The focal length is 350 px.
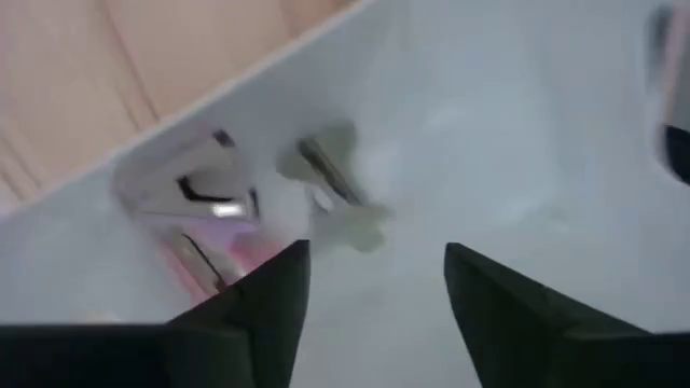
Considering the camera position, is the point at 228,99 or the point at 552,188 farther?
the point at 552,188

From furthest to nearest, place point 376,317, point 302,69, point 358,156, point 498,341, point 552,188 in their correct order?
point 376,317 > point 552,188 > point 358,156 > point 302,69 > point 498,341

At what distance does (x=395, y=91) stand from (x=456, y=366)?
0.197 metres

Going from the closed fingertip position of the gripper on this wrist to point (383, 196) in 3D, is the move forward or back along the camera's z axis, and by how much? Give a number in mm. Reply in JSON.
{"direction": "forward", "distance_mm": 65}

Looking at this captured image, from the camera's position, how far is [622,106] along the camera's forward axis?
0.548ft

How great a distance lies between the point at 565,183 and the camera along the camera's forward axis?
18.4 cm

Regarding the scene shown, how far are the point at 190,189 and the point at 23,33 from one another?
7.8 cm

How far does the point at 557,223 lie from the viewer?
196mm

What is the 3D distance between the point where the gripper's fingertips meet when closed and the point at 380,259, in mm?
85

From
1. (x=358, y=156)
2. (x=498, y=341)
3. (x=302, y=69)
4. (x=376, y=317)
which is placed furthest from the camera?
(x=376, y=317)

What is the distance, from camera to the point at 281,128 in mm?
152

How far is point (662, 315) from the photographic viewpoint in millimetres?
246

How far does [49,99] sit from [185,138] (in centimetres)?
5.1

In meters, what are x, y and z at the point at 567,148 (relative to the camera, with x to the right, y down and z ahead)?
(0.110, -0.025, 0.174)

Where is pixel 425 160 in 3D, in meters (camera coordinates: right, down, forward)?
(0.037, -0.018, 0.168)

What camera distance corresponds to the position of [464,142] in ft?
0.544

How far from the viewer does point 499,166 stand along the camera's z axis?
0.572 ft

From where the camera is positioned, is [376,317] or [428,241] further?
[376,317]

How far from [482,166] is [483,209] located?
0.025 meters

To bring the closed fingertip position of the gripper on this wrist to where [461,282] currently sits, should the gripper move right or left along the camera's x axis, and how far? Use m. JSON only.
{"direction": "right", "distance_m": 0.019}

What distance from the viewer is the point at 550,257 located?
207 millimetres

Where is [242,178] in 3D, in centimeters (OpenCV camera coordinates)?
(-4.7, -0.9, 16.0)

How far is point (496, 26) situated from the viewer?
0.144 meters

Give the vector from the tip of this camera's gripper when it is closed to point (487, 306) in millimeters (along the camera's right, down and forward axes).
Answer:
(21, 6, -30)

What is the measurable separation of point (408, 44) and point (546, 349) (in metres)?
0.121

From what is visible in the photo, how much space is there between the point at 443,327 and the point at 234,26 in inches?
7.95

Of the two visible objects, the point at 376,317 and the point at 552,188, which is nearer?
the point at 552,188
